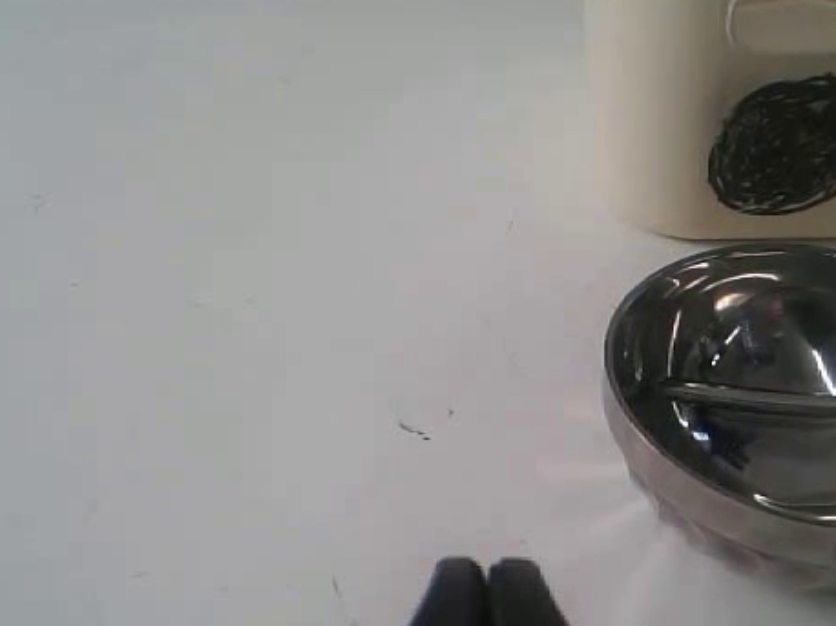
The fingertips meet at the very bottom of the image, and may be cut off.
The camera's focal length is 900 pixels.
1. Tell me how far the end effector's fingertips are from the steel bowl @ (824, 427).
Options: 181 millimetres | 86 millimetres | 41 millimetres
181 millimetres
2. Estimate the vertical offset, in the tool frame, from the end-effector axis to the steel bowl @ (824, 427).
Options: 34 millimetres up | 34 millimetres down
34 millimetres down
